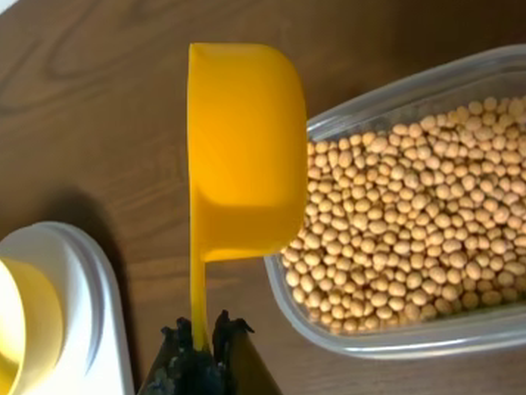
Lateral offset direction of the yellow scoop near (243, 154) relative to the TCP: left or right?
Right, no doubt.

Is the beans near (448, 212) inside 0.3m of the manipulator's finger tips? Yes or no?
Yes

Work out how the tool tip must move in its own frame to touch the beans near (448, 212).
Move the gripper 0.119m right, 0.029m down and 0.128m forward.

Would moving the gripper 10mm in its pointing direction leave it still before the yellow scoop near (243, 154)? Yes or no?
Yes

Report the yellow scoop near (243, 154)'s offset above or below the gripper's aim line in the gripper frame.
Shift 0.037m up.

